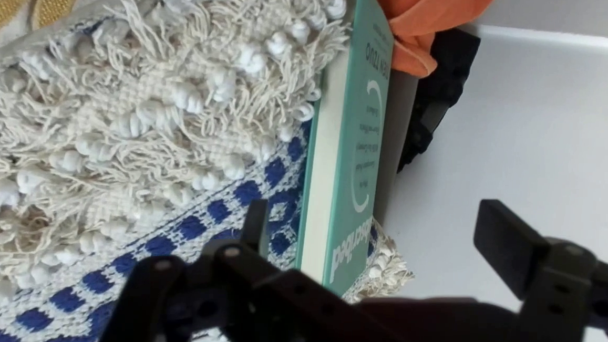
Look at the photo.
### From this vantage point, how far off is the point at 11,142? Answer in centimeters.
Approx. 18.7 cm.

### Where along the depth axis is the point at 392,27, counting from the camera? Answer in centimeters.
Approx. 37.6 cm.

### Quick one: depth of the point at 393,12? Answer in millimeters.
Approx. 376 mm.

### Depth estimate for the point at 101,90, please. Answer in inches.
Approx. 7.5 in.

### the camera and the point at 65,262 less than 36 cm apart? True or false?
True.

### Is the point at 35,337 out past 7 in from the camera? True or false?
True.

